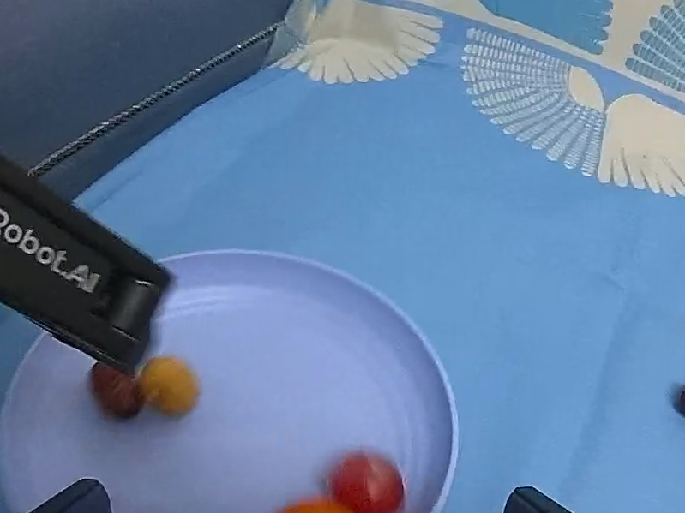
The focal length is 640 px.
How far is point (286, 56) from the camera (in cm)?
55.9
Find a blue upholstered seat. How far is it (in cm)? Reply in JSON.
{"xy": [108, 14], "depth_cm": 37.2}
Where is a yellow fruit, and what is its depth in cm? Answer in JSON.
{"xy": [170, 384], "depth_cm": 28.2}
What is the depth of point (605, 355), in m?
0.33
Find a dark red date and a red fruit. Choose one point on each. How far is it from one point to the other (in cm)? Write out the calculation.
Dark red date: pixel (117, 393), depth ≈ 28.3 cm
Red fruit: pixel (367, 486), depth ≈ 25.0 cm
Offset in the image plane ≈ 11.6 cm
Depth offset = 28.3 − 25.0 = 3.3 cm
Straight-line distance = √(offset in the image plane² + depth offset²) = √(11.6² + 3.3²) = 12.1 cm
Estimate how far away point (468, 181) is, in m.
0.44
